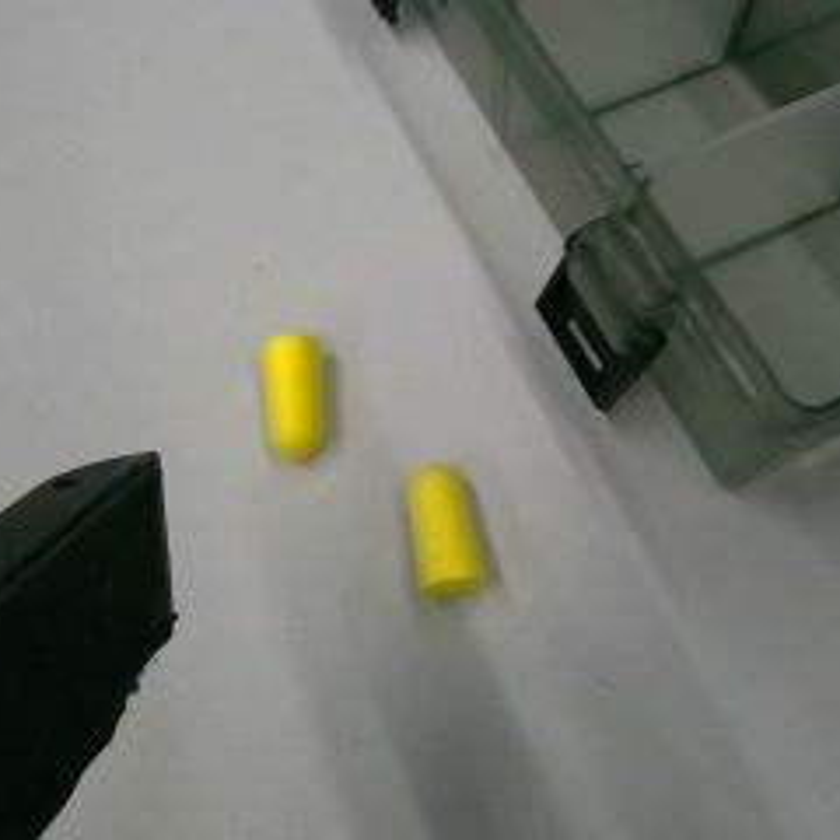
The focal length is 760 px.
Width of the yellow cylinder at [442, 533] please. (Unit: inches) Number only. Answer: 0.4
